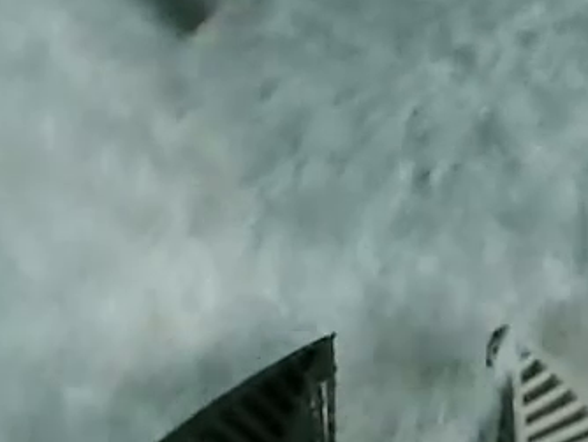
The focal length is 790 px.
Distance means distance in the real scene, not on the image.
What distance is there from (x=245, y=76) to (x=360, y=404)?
5.7cm

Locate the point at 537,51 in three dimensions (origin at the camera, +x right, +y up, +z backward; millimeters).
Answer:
(33, 23, -105)

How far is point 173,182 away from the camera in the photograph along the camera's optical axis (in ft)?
0.387

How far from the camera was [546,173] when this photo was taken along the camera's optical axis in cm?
11.2

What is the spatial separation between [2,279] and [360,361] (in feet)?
0.187

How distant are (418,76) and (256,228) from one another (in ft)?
0.108

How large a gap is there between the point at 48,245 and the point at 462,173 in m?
0.063

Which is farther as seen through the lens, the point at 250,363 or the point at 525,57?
the point at 250,363

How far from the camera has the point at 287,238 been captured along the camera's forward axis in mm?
120

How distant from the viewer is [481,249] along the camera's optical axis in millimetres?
118

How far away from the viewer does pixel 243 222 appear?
0.393 ft

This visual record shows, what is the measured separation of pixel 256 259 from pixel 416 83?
0.119 ft

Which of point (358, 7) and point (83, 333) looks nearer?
point (358, 7)

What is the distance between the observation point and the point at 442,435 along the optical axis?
5.21 inches

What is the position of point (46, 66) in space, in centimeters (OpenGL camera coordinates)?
(-3.3, 2.1, -11.3)

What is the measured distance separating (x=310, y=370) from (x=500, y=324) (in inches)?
1.22

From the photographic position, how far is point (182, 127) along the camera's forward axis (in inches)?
4.50

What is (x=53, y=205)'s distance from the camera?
0.399ft

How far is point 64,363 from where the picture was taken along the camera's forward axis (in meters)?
0.133

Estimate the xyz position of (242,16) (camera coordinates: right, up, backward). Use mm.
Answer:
(-7, 27, -107)
